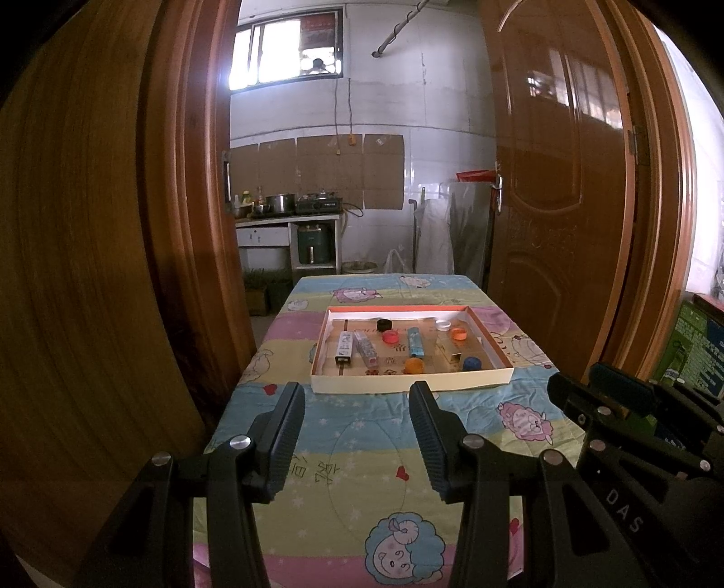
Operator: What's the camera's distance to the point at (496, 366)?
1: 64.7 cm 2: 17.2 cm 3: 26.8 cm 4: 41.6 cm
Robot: 4
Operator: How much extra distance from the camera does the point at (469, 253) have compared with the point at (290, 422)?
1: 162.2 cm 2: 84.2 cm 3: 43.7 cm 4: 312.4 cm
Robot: 1
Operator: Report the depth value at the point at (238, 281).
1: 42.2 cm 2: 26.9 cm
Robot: 1
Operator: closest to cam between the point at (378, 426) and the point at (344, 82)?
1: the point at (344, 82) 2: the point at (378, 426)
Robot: 2
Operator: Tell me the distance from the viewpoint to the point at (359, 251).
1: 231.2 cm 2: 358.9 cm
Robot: 1
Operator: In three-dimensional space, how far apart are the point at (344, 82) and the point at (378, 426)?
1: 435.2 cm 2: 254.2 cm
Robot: 2
